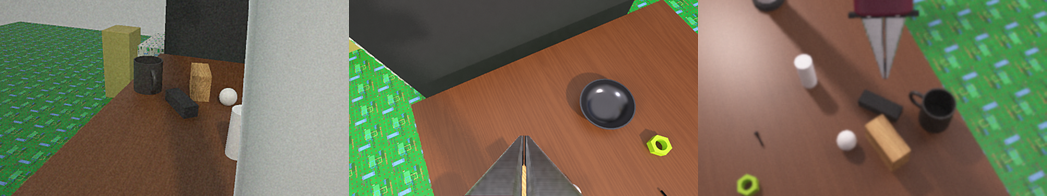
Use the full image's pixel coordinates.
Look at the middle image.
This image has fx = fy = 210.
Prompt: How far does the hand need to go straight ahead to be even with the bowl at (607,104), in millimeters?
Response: 372 millimeters

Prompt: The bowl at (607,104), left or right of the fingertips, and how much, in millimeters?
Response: 207 millimeters to the right

